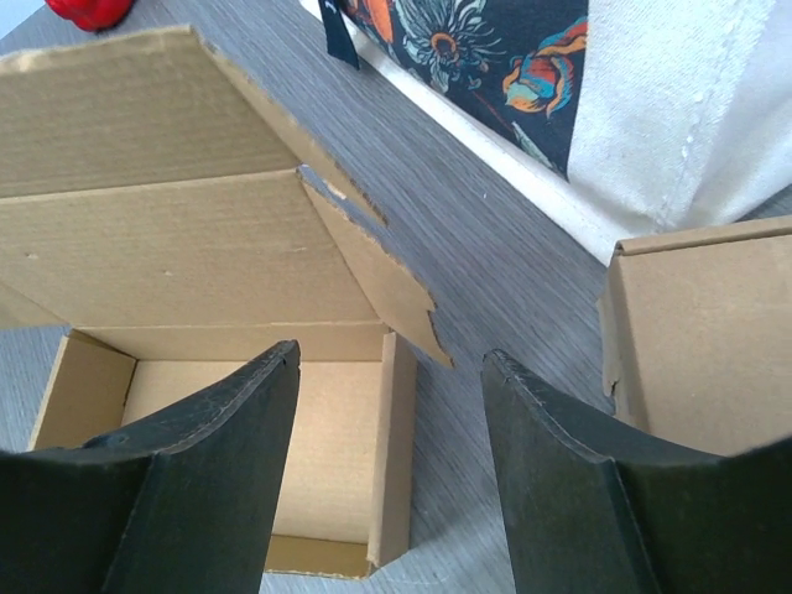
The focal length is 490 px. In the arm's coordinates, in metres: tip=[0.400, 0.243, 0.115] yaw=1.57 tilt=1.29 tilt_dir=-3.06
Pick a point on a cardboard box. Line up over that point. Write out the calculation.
Cardboard box: at (166, 229)
Going straight down, the gripper lands at: (446, 410)
Gap right in the picture ≈ -0.068 m
Gap up in the picture ≈ 0.039 m
Picture right, in the arm's axes = (cos(yaw), sin(yaw)) = (cos(1.57), sin(1.57)) = (0.001, 1.000)
Picture up, in the arm's axes = (-sin(yaw), cos(yaw)) = (-1.000, 0.001)
Move = gap right × picture right + gap up × picture up = -0.068 × (0.001, 1.000) + 0.039 × (-1.000, 0.001) = (-0.039, -0.068) m
New position = tip + move = (0.400, 0.243) + (-0.039, -0.068) = (0.361, 0.175) m
Length of the move = √((-0.039)² + (-0.068)²) = 0.078 m
Lined up to begin with (within 0.02 m)? 0.078 ≥ 0.02, so no
